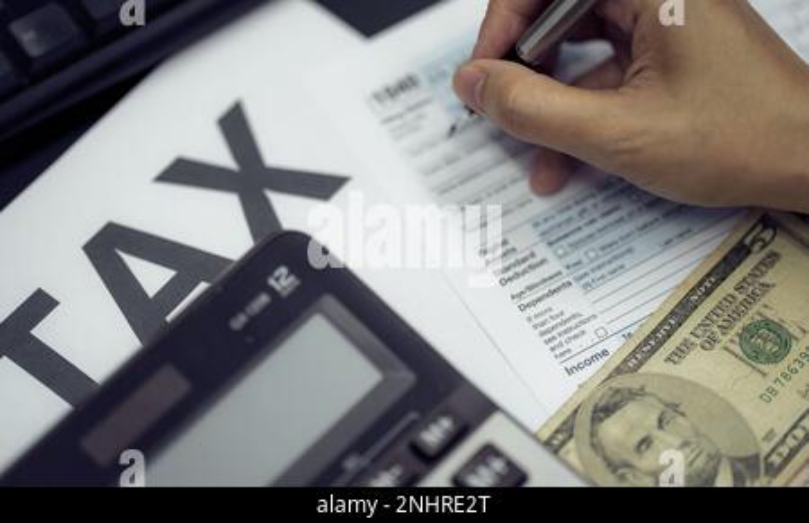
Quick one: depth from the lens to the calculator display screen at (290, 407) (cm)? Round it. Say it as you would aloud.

thirty-three centimetres

